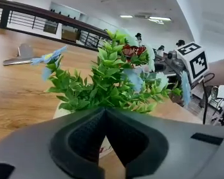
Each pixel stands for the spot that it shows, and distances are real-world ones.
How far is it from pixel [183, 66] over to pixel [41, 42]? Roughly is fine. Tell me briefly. About 71cm apart.
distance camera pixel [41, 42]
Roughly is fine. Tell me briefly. Depth: 47cm.
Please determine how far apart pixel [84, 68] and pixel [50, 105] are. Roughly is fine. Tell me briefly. That's roughly 27cm.
